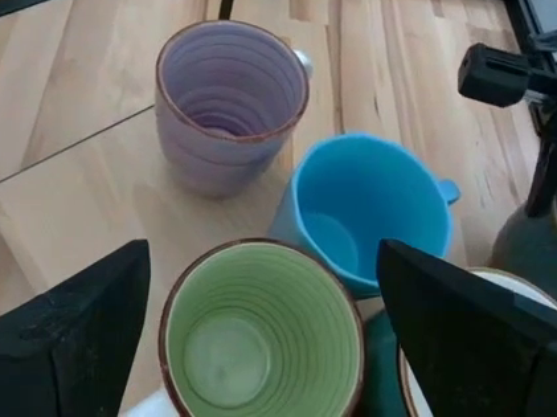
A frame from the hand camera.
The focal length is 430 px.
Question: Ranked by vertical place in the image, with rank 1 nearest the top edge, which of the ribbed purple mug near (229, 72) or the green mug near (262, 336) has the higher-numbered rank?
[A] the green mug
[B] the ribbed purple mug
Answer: A

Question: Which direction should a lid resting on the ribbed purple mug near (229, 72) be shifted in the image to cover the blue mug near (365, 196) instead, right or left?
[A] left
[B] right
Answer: B

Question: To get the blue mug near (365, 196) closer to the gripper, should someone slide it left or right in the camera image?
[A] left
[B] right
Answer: A

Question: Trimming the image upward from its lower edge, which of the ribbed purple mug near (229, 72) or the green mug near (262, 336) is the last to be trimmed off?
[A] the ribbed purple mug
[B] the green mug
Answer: A

